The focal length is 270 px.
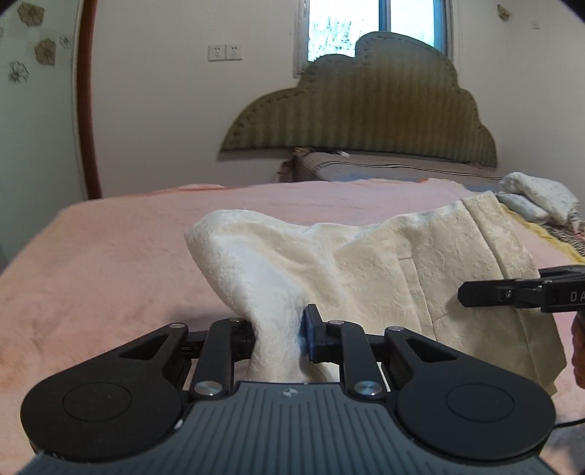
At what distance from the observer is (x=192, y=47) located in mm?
1001

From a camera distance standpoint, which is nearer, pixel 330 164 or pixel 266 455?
pixel 266 455

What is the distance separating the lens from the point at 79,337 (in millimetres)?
202

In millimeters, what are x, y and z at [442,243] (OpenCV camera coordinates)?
(115, -2, 182)

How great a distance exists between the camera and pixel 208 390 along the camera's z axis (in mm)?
59

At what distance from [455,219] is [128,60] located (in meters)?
1.490

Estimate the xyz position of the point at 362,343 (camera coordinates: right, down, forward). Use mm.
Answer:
(24, 32, 84)

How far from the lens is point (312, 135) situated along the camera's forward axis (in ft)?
4.296

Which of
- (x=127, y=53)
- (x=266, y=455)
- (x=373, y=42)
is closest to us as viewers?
(x=266, y=455)

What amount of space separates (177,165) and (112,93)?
548mm

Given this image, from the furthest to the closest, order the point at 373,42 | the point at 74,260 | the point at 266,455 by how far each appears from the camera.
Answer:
1. the point at 373,42
2. the point at 74,260
3. the point at 266,455

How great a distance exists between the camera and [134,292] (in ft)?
0.918

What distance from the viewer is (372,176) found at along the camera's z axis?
98.7cm

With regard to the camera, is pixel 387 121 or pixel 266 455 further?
pixel 387 121

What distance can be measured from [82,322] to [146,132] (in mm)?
1229

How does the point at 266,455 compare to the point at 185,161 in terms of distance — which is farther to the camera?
the point at 185,161

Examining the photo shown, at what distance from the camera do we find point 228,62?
3.562 feet

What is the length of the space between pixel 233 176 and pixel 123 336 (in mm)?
1232

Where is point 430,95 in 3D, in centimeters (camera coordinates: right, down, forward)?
(85.5, -91.6, 131.0)

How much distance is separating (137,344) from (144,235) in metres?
0.375

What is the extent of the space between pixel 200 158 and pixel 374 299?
51.44 inches

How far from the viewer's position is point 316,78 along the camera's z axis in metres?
1.179

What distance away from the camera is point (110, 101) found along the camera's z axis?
1.002 metres
